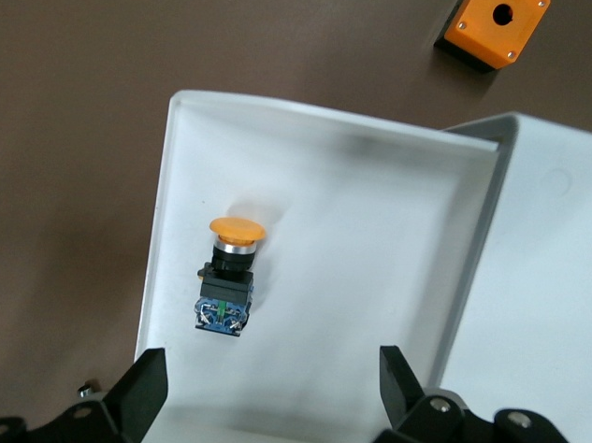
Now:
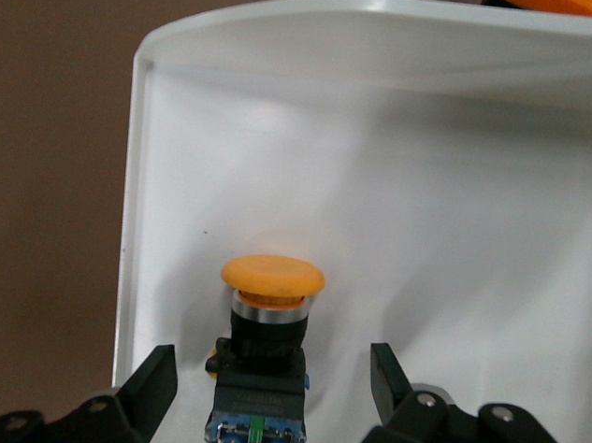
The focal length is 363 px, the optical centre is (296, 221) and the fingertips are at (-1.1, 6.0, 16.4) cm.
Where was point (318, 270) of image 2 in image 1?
[263, 228]
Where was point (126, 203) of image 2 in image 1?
[160, 181]
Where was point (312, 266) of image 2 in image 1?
[260, 226]
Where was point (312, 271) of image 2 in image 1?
[259, 228]
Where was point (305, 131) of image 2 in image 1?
[271, 152]
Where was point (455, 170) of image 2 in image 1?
[353, 180]
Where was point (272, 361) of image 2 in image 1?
[233, 273]
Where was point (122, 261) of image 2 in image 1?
[155, 214]
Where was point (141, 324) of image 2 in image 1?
[163, 252]
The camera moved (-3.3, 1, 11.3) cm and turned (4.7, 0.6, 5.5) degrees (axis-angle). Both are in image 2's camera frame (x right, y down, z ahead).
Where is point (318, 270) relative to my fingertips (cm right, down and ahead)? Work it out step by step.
In image 1: (263, 228)
Lens distortion: small
With the camera's turn undone = (263, 228) rotated by (-4.7, -0.6, -5.5) degrees = (261, 261)
Disparity in x = 261 - 318 = -57 px
Pixels from centre = 261 - 296 = -35 px
Depth = (focal length * move right - pixels from centre * move ahead) / disparity = (363 * (-3.3) - (-35) * 11.3) / (-57) = (-1197.9 - (-395.5)) / (-57) = -802.4 / (-57) = 14.1 cm
Right of the camera = (x - centre x) * depth / focal length = (318 - 296) * 14.1 / 363 = 0.9 cm
Down from the camera = (y - centre y) * depth / focal length = (270 - 221) * 14.1 / 363 = 1.9 cm
From the fingertips = (right, down, depth) - fingertips = (0.9, 1.9, 14.1) - (-1.1, 6.0, 16.4) = (2.0, -4.1, -2.3) cm
Between the fingers? no
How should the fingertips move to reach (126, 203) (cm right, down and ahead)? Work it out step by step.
In image 1: (160, 181)
Lens distortion: small
With the camera's turn undone = (160, 181) rotated by (-4.7, -0.6, -5.5) degrees = (154, 224)
Disparity in x = 154 - 126 = 28 px
Pixels from centre = 154 - 296 = -142 px
Depth = (focal length * move right - pixels from centre * move ahead) / disparity = (363 * (-3.3) - (-142) * 11.3) / 28 = (-1197.9 - (-1604.6)) / 28 = 406.7 / 28 = 14.5 cm
Right of the camera = (x - centre x) * depth / focal length = (126 - 296) * 14.5 / 363 = -6.8 cm
Down from the camera = (y - centre y) * depth / focal length = (203 - 221) * 14.5 / 363 = -0.7 cm
From the fingertips = (right, down, depth) - fingertips = (-6.8, -0.7, 14.5) - (-1.1, 6.0, 16.4) = (-5.7, -6.7, -1.9) cm
Between the fingers? no
